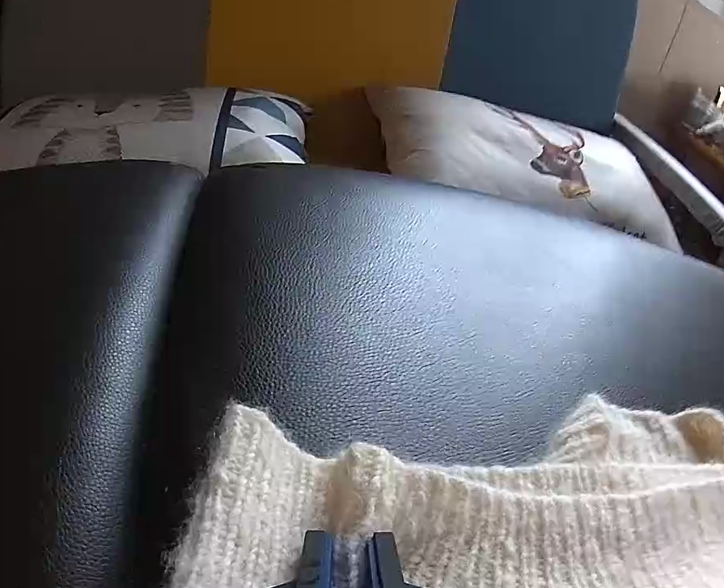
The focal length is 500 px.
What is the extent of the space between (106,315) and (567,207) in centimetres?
62.3

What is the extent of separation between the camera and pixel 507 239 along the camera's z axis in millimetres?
309

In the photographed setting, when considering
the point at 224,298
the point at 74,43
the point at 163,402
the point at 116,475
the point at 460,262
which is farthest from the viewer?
the point at 74,43

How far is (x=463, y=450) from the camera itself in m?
0.175

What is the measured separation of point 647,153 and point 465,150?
0.415m

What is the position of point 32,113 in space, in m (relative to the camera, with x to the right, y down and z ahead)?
(-0.424, -0.272, 0.534)

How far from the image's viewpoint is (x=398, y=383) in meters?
0.194

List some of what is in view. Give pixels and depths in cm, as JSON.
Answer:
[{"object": "black padded bench", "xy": [341, 301], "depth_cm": 22.6}]

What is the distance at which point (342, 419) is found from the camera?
0.175 meters

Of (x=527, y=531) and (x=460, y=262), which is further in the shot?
(x=460, y=262)

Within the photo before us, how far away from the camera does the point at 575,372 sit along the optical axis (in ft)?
0.740

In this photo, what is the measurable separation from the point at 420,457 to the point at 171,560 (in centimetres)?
9.2

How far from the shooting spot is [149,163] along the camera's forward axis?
303 millimetres

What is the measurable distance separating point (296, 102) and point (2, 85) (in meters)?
0.506

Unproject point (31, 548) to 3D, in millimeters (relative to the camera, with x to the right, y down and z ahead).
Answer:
(-102, 71, 112)

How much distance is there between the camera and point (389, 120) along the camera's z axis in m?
0.711

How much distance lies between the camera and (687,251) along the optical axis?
70.6cm

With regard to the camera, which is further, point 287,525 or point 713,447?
point 713,447
